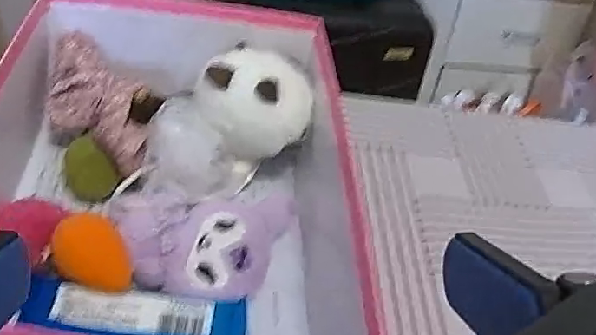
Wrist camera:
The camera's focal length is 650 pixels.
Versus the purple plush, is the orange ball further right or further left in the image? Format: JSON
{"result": "left"}

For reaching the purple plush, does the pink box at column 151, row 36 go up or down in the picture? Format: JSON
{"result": "down"}

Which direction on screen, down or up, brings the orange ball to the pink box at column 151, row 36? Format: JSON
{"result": "up"}

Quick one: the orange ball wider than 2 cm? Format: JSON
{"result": true}

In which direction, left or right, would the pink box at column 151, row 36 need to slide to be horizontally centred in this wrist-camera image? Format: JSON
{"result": "right"}

